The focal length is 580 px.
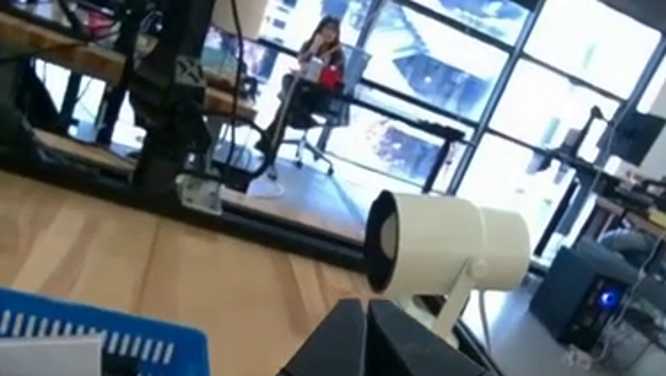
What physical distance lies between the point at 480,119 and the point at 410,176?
2.207 ft

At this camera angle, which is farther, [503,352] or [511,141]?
[511,141]

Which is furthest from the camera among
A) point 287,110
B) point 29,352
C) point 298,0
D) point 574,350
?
point 298,0

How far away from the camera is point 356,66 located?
4.055m

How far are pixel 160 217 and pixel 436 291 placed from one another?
32.7 cm

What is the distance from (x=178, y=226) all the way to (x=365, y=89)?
357.1cm

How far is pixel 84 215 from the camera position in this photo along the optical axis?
60.0 cm

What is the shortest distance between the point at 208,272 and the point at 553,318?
10.191 ft

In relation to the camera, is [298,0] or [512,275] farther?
[298,0]

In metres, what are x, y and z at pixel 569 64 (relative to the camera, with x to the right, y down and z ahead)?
(1.708, -0.884, 4.270)

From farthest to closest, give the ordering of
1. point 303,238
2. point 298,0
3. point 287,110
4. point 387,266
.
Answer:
point 298,0, point 287,110, point 303,238, point 387,266

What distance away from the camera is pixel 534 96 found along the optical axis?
14.060ft

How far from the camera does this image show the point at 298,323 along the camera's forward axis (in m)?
0.555

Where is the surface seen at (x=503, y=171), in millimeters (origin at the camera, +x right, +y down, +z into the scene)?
(1291, -123, 4417)

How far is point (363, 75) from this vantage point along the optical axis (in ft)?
13.563

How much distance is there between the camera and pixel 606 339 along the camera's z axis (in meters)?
3.198

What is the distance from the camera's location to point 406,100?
13.724ft

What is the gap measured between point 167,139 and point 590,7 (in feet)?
13.875

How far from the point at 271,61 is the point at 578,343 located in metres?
2.557

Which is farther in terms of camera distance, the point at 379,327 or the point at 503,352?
the point at 503,352

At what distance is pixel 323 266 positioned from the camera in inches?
28.52

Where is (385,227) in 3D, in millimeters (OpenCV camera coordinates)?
(54, 42, 598)

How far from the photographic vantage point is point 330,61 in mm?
3763
